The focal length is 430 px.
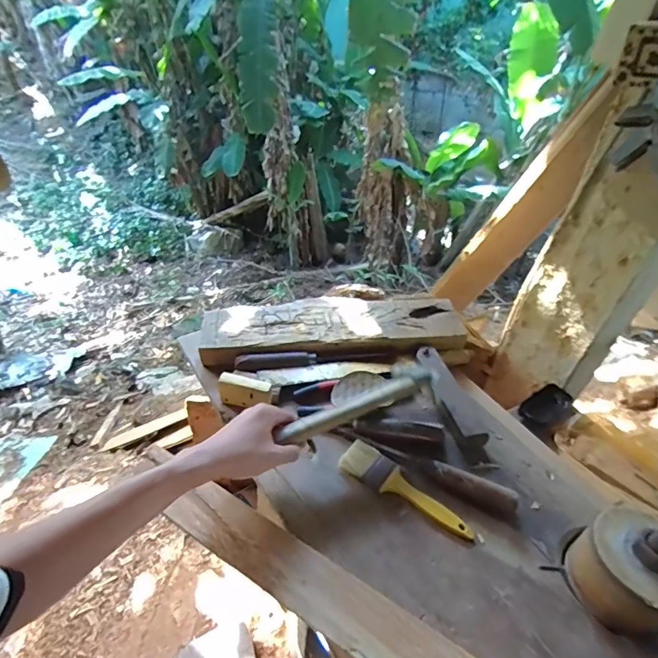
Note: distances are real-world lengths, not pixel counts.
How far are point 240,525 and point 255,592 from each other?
754 millimetres

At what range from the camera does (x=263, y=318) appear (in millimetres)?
751

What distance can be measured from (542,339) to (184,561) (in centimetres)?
109.0

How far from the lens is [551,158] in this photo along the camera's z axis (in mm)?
758

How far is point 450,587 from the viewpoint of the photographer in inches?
18.18

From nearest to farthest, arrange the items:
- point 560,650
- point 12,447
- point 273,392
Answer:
point 560,650, point 273,392, point 12,447

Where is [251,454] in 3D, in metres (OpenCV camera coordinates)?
(-0.085, 0.139, 0.470)

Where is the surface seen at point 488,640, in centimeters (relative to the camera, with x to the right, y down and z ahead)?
(15.9, 31.2, 42.9)

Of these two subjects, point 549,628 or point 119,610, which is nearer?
point 549,628

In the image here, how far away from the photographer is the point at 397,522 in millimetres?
509

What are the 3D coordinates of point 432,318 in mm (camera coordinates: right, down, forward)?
(186, -18, 772)

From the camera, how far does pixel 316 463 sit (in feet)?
1.900

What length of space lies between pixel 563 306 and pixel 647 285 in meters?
0.126

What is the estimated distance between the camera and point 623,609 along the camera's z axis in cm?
41.5

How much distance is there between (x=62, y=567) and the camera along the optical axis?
40.6 centimetres

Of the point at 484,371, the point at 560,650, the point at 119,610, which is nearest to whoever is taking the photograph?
the point at 560,650

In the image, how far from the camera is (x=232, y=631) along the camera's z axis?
1.026 meters

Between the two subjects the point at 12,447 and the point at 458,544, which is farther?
the point at 12,447

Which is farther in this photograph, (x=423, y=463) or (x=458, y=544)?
(x=423, y=463)

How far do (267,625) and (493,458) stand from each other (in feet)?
2.707

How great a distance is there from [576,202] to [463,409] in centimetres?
38.4

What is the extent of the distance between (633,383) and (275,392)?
81.99 inches

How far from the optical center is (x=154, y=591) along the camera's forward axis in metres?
1.136
